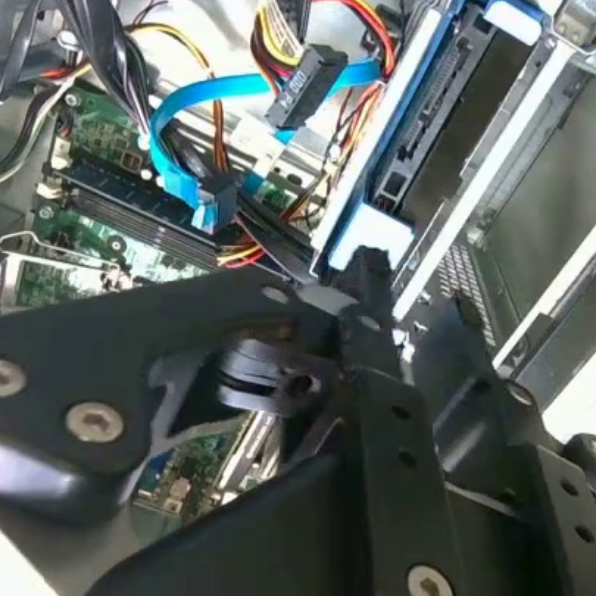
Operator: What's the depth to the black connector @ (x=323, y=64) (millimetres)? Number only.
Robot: 147
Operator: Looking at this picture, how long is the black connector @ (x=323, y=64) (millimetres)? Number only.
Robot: 24
